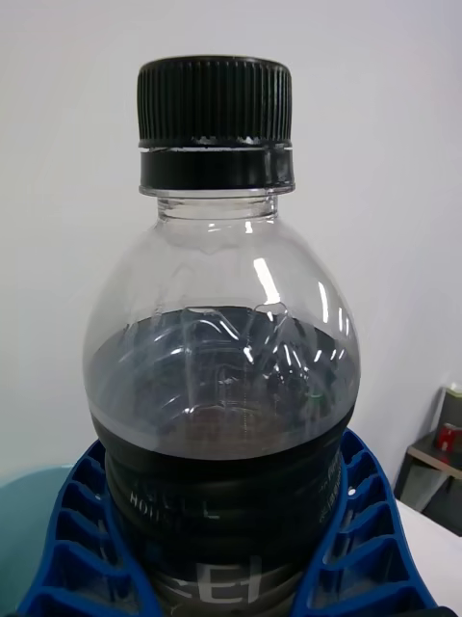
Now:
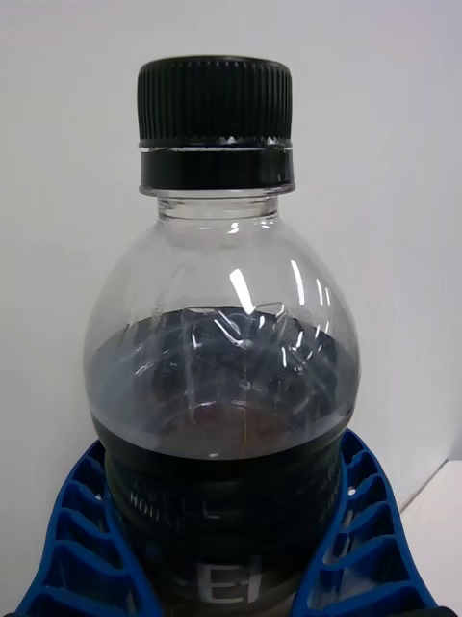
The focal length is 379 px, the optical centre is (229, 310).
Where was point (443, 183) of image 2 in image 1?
[356, 274]
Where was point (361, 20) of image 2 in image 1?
[326, 190]
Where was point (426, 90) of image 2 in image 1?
[353, 224]
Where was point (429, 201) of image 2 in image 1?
[347, 282]
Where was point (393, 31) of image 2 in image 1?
[340, 196]
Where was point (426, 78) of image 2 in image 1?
[354, 219]
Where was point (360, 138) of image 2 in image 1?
[316, 242]
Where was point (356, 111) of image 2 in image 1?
[316, 229]
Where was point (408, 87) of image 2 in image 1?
[344, 222]
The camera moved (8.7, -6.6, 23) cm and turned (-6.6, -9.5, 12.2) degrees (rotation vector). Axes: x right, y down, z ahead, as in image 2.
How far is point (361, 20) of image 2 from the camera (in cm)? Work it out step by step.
Same point in image 1: (326, 190)
Lens distortion: small
Without the rotation = (326, 190) rotated by (6.6, 9.5, -12.2) degrees = (367, 105)
Disparity in y = 105 − 20 = 85 px
Pixels from centre = 105 − 310 = -205 px
Depth = (focal length × move down − pixels from centre × move ahead) / disparity = (379 × (-6.6) − (-205) × 23) / 85 = (-2501.4 − (-4715)) / 85 = 2213.6 / 85 = 26.0 cm
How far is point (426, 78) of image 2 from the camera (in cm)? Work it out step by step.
Same point in image 1: (354, 219)
Lens distortion: small
Without the rotation = (354, 219) rotated by (6.6, 9.5, -12.2) degrees = (405, 129)
Disparity in y = 129 − 78 = 51 px
Pixels from centre = 129 − 310 = -181 px
Depth = (focal length × move down − pixels from centre × move ahead) / disparity = (379 × (-6.6) − (-181) × 23) / 51 = (-2501.4 − (-4163)) / 51 = 1661.6 / 51 = 32.6 cm
